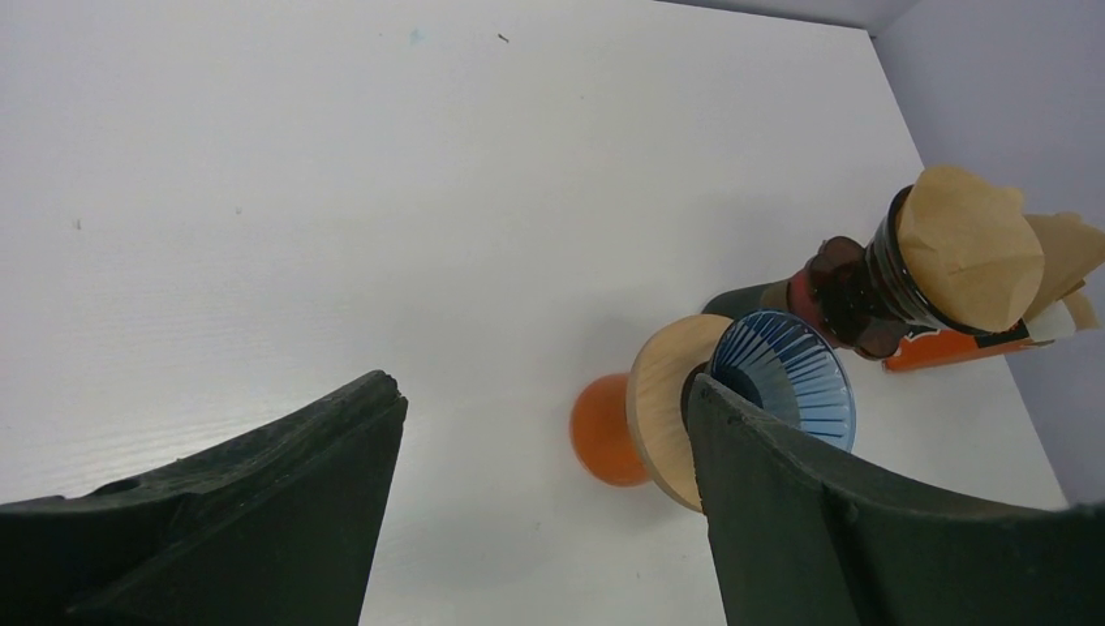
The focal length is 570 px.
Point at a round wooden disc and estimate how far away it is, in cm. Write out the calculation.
Location: (676, 351)
Endpoints: (659, 484), (685, 318)
Apparent span = √((685 − 659)² + (484 − 318)²) = 168 px
Real span ≈ 9.9 cm
Distance = focal length × real span ÷ apparent span = 570 × 9.9 ÷ 168 = 33.6 cm
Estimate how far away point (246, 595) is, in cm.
7.8
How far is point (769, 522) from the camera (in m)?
0.09
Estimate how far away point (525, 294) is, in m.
0.47
